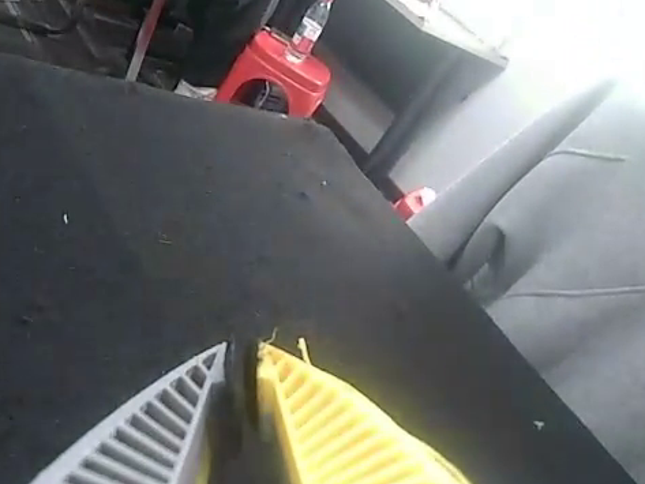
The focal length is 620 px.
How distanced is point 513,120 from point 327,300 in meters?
2.11

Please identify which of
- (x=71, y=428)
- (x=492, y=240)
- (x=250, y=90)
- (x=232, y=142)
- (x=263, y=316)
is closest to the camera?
(x=71, y=428)

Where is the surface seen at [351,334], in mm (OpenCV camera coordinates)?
(18, 59, 395)

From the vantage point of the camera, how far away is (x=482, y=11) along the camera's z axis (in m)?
2.41

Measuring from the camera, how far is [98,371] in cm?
27.2

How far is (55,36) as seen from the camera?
2.09 metres

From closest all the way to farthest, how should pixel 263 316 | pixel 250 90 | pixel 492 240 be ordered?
pixel 263 316 < pixel 492 240 < pixel 250 90

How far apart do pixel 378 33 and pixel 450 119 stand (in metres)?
0.46

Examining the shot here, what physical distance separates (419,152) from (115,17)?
134.3cm

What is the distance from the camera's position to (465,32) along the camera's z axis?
2.38 m

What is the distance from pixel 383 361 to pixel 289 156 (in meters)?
0.23

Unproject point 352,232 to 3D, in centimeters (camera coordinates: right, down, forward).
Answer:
(2.4, -0.8, 50.0)

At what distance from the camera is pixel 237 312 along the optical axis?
35.3 cm

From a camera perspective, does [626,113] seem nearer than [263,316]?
No

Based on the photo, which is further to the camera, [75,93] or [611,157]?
[611,157]

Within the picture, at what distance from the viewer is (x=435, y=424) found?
37.4 centimetres

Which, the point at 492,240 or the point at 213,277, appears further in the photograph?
the point at 492,240

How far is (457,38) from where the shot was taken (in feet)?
7.21

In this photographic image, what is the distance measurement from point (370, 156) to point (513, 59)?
25.49 inches

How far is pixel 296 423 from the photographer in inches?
4.26

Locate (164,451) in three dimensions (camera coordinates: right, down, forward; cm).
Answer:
(-2.5, 3.3, 9.5)

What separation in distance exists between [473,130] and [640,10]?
0.66 metres

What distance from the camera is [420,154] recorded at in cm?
257.9
